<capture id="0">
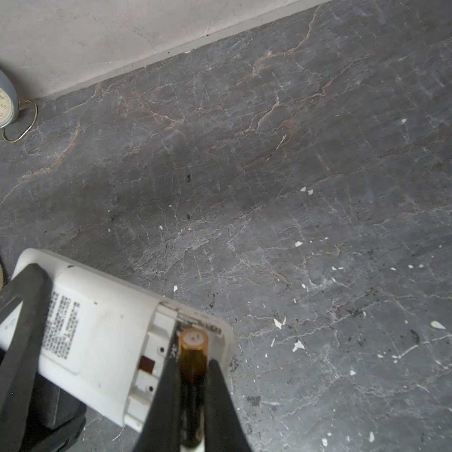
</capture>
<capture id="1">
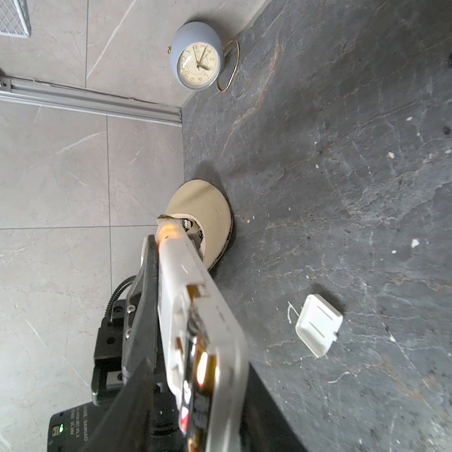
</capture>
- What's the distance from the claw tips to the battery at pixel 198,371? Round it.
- 3 cm.
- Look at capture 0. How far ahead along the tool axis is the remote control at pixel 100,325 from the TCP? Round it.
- 3 cm.
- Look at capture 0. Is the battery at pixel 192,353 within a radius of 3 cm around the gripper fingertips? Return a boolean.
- True
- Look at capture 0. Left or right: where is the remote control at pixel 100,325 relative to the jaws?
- Left.
